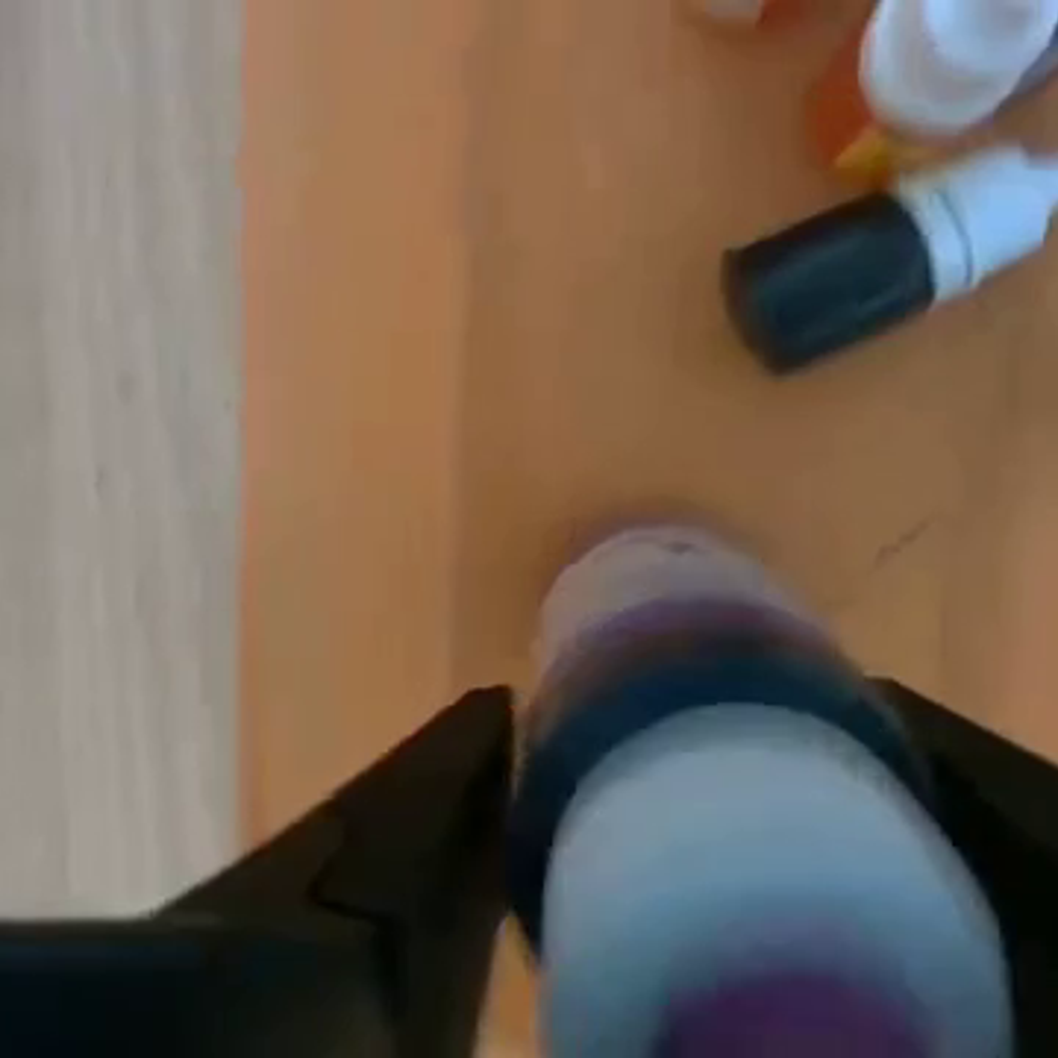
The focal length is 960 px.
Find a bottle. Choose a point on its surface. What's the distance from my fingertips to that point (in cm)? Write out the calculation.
Where the fingertips would meet: pixel (672, 706), depth ≈ 11.0 cm
Bottle: pixel (906, 248), depth ≈ 12.2 cm
Ahead = object depth − fingertip depth = 12.2 − 11.0 = 1.2 cm
Right of the fingertips ≈ 3.1 cm
Down from the fingertips ≈ -5.7 cm
Straight-line distance = √(ahead² + right² + down²) = √(1.2² + 3.1² + (-5.7)²) = 6.6 cm
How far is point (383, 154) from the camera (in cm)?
13.4
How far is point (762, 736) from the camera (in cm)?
6.9
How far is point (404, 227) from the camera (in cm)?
13.6
